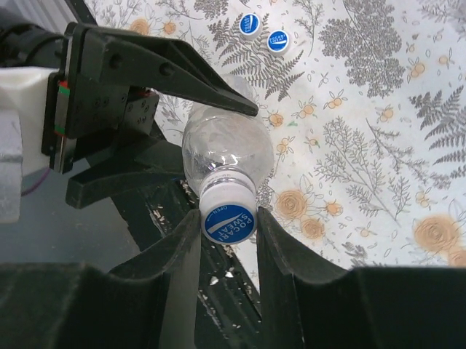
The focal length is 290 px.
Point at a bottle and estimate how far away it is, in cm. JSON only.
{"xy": [227, 145], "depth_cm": 16.9}
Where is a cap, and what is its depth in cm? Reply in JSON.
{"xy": [279, 39], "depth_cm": 36.6}
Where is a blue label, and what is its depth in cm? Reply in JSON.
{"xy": [228, 225], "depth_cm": 13.6}
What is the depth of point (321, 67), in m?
0.365
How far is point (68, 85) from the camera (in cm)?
14.4
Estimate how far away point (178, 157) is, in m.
0.234
